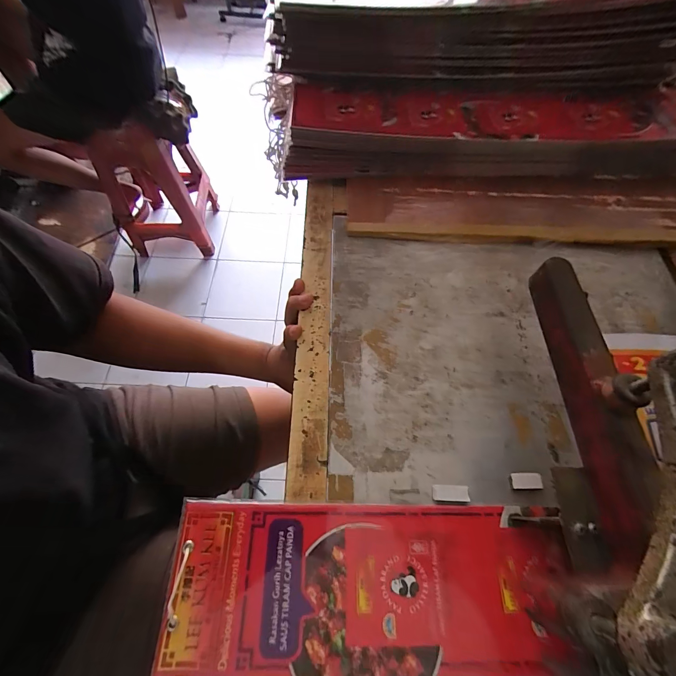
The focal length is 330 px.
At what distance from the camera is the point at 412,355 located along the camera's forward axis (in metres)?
0.337

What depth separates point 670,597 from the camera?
0.138 meters

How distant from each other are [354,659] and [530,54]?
677mm

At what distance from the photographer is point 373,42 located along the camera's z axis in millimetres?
427

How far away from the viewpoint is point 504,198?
427 millimetres

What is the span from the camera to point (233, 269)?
1574mm

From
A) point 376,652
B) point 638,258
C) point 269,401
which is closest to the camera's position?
point 376,652

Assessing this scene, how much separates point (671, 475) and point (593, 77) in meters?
0.560

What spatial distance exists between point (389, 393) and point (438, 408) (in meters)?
0.048

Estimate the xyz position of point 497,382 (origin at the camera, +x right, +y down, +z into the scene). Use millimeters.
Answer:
(157, 44, 326)

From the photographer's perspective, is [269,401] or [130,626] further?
[269,401]

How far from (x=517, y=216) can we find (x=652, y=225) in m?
0.180

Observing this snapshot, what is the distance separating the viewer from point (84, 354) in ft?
1.392

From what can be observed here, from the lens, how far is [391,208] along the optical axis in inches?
16.60

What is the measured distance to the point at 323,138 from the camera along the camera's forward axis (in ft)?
1.309

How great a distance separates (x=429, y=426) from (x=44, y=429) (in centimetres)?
36.0

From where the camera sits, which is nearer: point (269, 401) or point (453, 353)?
point (453, 353)

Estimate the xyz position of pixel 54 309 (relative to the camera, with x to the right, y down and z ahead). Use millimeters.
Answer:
(-291, -30, 341)

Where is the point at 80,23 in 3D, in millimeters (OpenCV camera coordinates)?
(-671, -820, 865)

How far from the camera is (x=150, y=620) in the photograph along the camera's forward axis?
37.4 centimetres

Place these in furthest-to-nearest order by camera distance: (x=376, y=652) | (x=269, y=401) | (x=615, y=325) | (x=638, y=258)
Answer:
(x=269, y=401) > (x=638, y=258) > (x=615, y=325) > (x=376, y=652)

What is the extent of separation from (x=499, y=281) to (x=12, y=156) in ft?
4.954

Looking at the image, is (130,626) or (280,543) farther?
(130,626)
